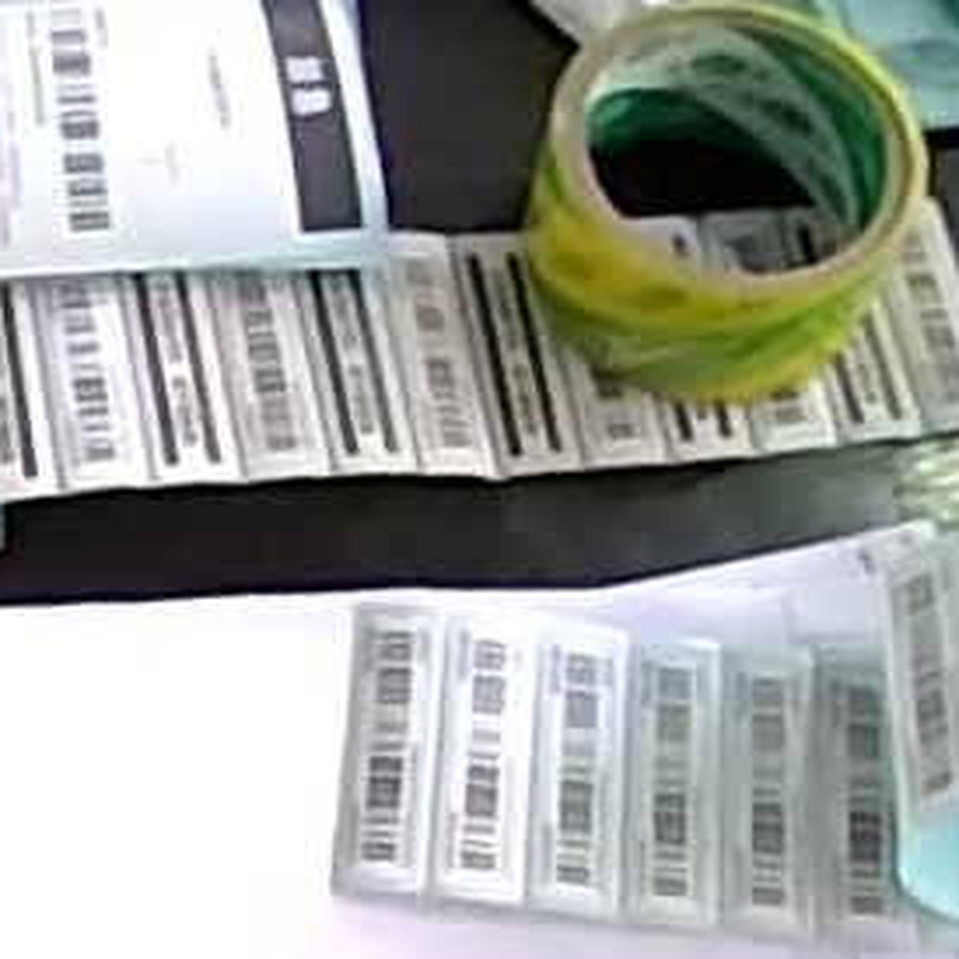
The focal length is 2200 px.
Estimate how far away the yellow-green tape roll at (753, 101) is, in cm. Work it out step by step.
Opposite edges: (723, 0), (723, 407)
Physical size ≈ 10.2 cm
Size in pixels = 407 - 0 = 407 px
Depth = focal length · physical size / size in pixels = 2200 · 10.2 / 407 = 55.1 cm
